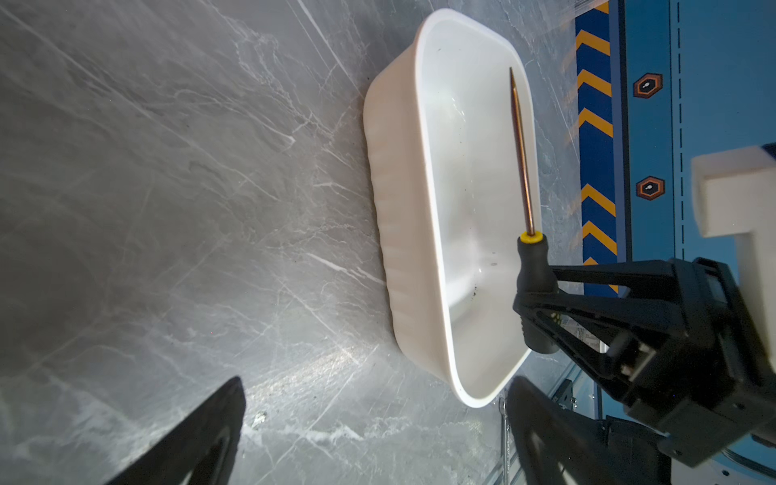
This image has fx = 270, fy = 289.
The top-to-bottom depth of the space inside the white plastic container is 6.3 centimeters.
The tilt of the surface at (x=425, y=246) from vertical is 11°.
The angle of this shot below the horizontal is 47°.
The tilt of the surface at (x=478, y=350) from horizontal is 83°.
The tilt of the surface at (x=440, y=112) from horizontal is 4°.
